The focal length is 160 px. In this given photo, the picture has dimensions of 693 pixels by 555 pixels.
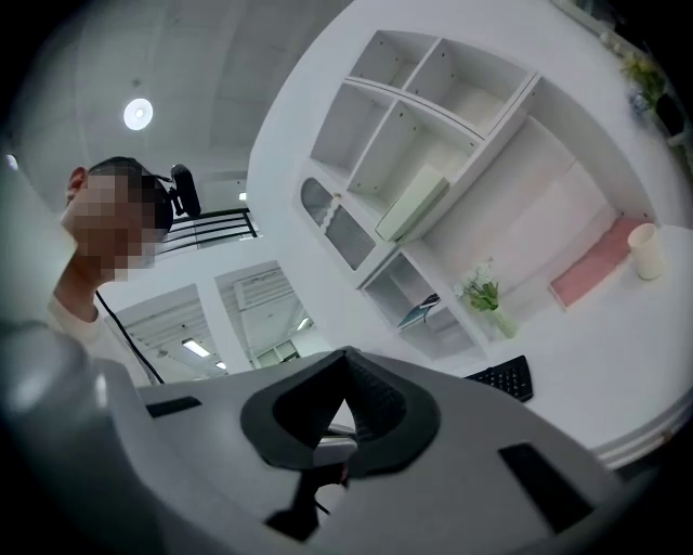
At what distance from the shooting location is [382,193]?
0.750 meters

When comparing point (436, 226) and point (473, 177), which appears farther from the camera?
point (436, 226)

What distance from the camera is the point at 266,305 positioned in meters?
2.788

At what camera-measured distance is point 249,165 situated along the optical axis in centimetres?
193.9

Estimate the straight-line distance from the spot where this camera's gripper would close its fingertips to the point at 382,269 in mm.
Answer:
531

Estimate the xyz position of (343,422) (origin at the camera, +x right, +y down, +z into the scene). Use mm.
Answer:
(-21, 747, 673)

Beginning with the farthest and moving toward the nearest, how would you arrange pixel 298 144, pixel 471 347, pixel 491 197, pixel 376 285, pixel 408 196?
pixel 298 144, pixel 376 285, pixel 471 347, pixel 491 197, pixel 408 196

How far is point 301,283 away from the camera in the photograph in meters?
1.623

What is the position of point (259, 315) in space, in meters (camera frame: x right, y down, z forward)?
(-1.752, 0.797, 2.970)

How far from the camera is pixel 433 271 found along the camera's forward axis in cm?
54.3

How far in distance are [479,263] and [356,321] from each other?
34.12 inches

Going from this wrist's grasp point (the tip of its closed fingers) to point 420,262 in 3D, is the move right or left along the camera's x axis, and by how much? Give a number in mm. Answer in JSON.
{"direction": "right", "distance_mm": 254}

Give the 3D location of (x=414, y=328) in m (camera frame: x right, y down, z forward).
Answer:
(0.307, 0.247, 0.711)

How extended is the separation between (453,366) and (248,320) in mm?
3352

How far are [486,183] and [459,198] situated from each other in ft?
0.394

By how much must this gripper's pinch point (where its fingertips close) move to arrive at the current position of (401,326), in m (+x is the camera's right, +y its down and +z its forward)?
(0.221, 0.153, 0.521)

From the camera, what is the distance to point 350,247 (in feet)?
2.257

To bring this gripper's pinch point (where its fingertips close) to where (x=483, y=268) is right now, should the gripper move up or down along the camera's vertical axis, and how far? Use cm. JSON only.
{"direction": "up", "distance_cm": 7.6}

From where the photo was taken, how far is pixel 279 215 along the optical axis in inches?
62.68

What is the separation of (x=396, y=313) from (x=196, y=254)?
2099mm

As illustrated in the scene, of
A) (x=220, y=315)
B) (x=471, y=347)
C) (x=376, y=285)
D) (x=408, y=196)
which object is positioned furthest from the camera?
(x=220, y=315)

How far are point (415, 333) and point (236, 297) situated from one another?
94.97 inches

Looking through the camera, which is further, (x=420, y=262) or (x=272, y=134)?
(x=272, y=134)

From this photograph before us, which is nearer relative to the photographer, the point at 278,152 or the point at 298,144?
the point at 298,144

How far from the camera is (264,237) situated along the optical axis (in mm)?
2051

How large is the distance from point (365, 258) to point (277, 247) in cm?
151.8

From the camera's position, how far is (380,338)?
3.453 feet
